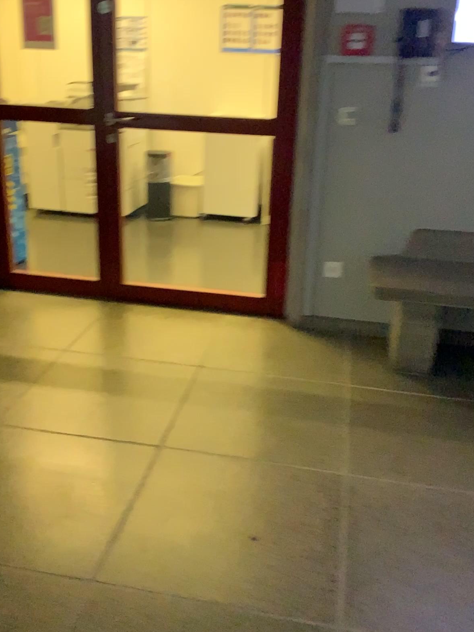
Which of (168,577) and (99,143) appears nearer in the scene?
(168,577)

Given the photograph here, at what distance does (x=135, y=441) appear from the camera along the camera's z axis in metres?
2.47

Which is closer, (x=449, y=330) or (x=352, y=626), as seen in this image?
(x=352, y=626)

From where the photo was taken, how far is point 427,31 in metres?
2.87

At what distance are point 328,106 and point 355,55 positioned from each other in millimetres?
268

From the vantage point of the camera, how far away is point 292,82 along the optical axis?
322cm

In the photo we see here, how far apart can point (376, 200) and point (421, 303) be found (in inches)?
24.7

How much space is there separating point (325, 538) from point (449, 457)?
2.32 feet

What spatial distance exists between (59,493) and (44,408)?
56 centimetres

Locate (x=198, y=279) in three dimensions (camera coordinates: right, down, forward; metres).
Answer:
(-0.23, -0.22, 3.87)

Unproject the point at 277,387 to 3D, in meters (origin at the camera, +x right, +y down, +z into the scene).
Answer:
(0.18, 0.32, 2.92)

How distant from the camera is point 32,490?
217 cm

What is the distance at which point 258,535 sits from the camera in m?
2.04

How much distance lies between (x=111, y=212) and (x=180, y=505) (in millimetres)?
2032

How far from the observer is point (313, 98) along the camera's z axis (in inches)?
123

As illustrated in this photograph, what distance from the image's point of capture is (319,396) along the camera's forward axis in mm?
2855

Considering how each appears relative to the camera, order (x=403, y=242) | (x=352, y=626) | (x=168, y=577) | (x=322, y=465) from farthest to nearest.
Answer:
1. (x=403, y=242)
2. (x=322, y=465)
3. (x=168, y=577)
4. (x=352, y=626)

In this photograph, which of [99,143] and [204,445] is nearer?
[204,445]

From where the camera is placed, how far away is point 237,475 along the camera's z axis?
231cm

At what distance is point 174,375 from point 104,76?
1.67 metres

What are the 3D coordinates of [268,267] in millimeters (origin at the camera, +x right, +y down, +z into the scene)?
(177, -281, 3647)

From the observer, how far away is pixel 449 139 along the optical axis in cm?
308

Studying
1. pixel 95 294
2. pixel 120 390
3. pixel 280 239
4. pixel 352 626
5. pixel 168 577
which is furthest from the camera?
pixel 95 294
